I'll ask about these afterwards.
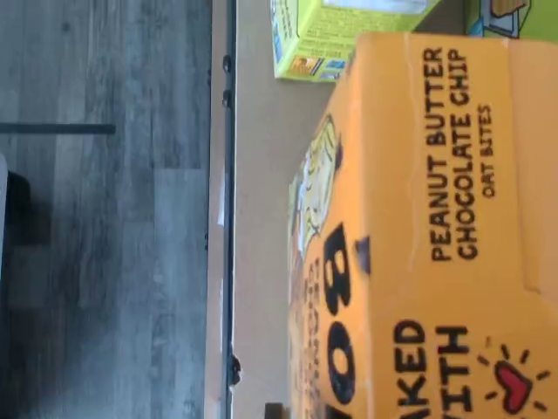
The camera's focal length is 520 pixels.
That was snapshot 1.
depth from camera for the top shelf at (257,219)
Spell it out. Twenty-six centimetres.
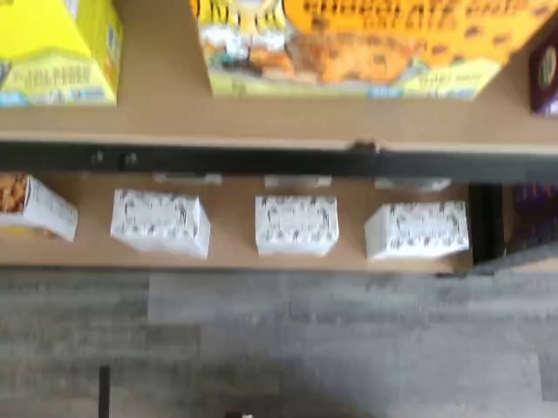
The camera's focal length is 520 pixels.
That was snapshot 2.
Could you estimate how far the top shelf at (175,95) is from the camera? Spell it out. Thirty-one centimetres.
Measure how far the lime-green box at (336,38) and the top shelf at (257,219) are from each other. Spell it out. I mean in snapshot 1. Nine centimetres.
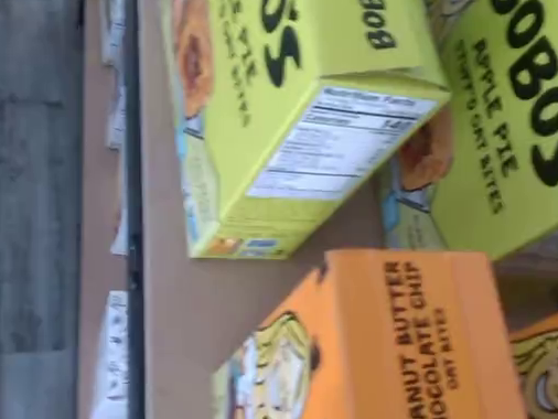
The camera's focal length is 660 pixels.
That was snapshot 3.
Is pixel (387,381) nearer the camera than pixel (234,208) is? Yes.
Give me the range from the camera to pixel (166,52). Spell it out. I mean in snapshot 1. One hundred three centimetres.
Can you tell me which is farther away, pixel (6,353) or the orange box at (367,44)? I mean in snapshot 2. Pixel (6,353).
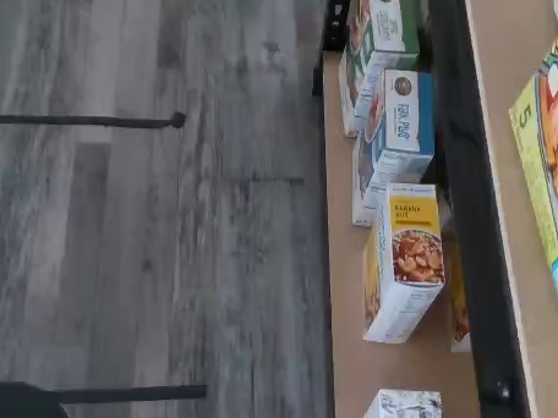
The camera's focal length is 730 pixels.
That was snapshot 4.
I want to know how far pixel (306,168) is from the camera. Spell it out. One hundred thirteen centimetres.
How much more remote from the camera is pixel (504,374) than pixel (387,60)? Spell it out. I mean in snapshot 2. Seventy-three centimetres.
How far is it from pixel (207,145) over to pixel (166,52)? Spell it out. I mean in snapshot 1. Twenty centimetres.
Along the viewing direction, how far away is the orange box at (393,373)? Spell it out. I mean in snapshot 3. Sixteen centimetres.
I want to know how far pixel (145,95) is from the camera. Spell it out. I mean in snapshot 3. Thirty-five centimetres.
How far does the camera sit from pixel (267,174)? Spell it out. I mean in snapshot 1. Twenty-six centimetres.
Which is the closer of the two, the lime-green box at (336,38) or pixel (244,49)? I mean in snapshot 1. The lime-green box at (336,38).
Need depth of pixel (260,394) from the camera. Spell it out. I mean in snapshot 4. Ninety-nine centimetres.
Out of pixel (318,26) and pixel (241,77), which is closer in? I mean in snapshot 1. Pixel (318,26).
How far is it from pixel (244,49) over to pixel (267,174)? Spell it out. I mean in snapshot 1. Seven centimetres.
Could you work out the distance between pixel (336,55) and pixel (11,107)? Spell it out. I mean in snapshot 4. Fifty-two centimetres.
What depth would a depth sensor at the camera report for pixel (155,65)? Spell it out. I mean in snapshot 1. One hundred two centimetres.
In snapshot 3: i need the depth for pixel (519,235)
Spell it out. Twenty-five centimetres.
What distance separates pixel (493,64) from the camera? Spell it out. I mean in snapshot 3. Twenty-eight centimetres.
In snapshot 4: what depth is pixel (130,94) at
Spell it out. One hundred eighteen centimetres.
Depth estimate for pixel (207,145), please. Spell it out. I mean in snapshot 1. One hundred one centimetres.
